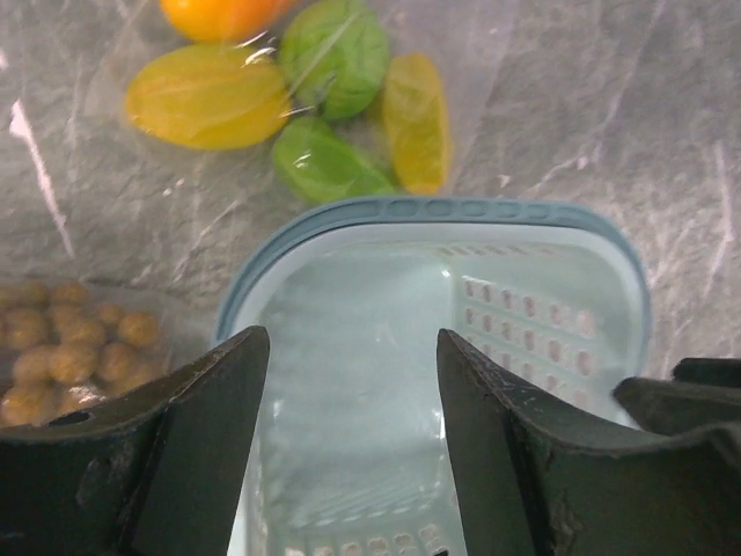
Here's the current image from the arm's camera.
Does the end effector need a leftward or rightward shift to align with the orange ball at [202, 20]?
left
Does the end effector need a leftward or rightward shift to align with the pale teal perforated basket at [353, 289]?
left
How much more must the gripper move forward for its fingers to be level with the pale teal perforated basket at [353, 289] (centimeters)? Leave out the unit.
14.1
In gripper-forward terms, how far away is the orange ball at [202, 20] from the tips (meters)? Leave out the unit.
0.192
